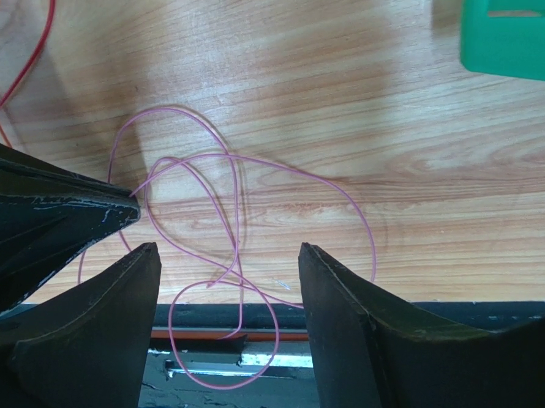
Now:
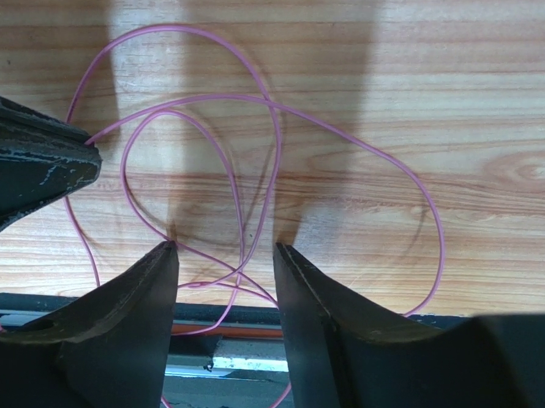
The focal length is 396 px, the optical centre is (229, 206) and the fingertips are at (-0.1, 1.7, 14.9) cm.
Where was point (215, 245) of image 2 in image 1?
[216, 251]
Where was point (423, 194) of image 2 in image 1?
[346, 194]
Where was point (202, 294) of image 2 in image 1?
[218, 294]
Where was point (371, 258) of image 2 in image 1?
[333, 251]
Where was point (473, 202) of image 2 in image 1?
[392, 195]
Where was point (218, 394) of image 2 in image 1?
[256, 394]
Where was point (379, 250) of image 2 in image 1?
[337, 244]
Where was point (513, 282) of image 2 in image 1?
[464, 263]
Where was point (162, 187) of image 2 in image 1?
[173, 211]
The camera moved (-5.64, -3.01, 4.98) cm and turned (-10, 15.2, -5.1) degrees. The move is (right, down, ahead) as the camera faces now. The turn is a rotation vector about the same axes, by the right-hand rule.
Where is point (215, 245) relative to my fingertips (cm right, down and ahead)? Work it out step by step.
In image 1: (216, 251)
Lens distortion: small
With the camera's turn undone = (216, 251) rotated by (10, -15.2, 5.1) degrees = (106, 176)
Disparity in x = 106 − 215 = -109 px
Pixels from centre = 106 − 229 = -123 px
Depth = (focal length × move right − pixels from centre × move ahead) ÷ disparity = (396 × (-5.64) − (-123) × 4.98) ÷ (-109) = (-2233.44 − (-612.54)) ÷ (-109) = -1620.9 ÷ (-109) = 14.9 cm
Right of the camera = (x − centre x) × depth ÷ focal length = (215 − 229) × 14.9 ÷ 396 = -0.5 cm
Down from the camera = (y − centre y) × depth ÷ focal length = (245 − 206) × 14.9 ÷ 396 = 1.5 cm
From the fingertips = (right, down, depth) − fingertips = (-0.5, 1.5, 14.9) − (-0.1, 1.7, 14.9) = (-0.4, -0.2, 0.0) cm
Is that point where the fingertips would close? yes
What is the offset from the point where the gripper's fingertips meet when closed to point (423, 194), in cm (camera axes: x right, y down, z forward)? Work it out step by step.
In image 1: (346, 194)
Lens distortion: small
With the camera's turn undone = (346, 194) rotated by (10, -15.2, 5.1) degrees = (242, 131)
Disparity in x = 242 − 423 = -181 px
Pixels from centre = 242 − 229 = 13 px
Depth = (focal length × move right − pixels from centre × move ahead) ÷ disparity = (396 × (-5.64) − 13 × 4.98) ÷ (-181) = (-2233.44 − 64.74) ÷ (-181) = -2298.18 ÷ (-181) = 12.7 cm
Right of the camera = (x − centre x) × depth ÷ focal length = (423 − 229) × 12.7 ÷ 396 = 6.2 cm
Down from the camera = (y − centre y) × depth ÷ focal length = (194 − 206) × 12.7 ÷ 396 = -0.4 cm
From the fingertips = (right, down, depth) − fingertips = (6.2, -0.4, 12.7) − (-0.1, 1.7, 14.9) = (6.3, -2.1, -2.2) cm
Is that point where the fingertips would close? no
